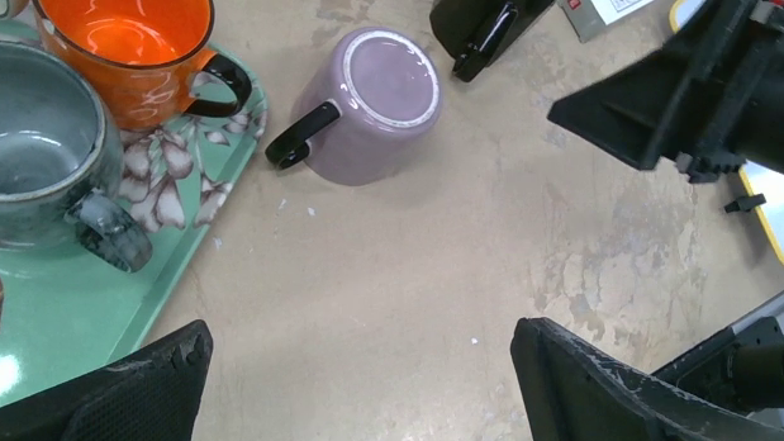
**If the camera were pointing due south, would the grey-blue mug be east or west of the handle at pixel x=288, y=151?
A) west
B) east**
B

**If a gripper meant to grasp the rightmost of the grey-blue mug or the handle in the image slipped onto the other one, which did it end up grasping?
A) the grey-blue mug
B) the handle**
A

